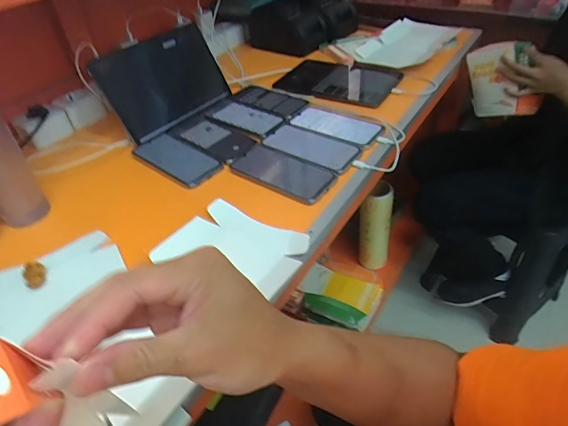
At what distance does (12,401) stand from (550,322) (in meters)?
1.643

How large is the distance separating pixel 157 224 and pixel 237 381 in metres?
0.424

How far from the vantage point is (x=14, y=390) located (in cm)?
15.5

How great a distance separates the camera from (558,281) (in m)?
1.330

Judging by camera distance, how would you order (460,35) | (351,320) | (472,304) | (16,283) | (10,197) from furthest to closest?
(472,304), (460,35), (351,320), (10,197), (16,283)

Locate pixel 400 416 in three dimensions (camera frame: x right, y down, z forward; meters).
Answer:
(0.097, 0.170, 0.321)

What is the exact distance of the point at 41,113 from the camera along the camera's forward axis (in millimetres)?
703

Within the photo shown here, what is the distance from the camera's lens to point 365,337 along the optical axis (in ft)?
1.031

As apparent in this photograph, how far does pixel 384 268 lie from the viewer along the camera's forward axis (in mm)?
1384

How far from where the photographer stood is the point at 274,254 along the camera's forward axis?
50.8 cm

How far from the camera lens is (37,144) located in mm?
721

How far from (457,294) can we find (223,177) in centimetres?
97.1

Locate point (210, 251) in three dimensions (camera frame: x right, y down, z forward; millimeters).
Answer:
(-43, 22, 221)

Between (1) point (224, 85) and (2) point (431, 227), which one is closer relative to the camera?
(1) point (224, 85)

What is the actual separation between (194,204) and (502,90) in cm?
83.8

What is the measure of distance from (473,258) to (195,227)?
100.0cm

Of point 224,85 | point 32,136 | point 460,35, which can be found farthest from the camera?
point 460,35

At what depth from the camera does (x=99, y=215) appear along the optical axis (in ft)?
1.931

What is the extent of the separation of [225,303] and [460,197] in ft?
3.943

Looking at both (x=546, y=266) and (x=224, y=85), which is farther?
(x=546, y=266)

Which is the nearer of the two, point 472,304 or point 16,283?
point 16,283

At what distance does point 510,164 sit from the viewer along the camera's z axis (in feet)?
3.607

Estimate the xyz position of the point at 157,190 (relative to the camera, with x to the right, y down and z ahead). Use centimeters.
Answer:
(-20.1, -3.6, 60.8)
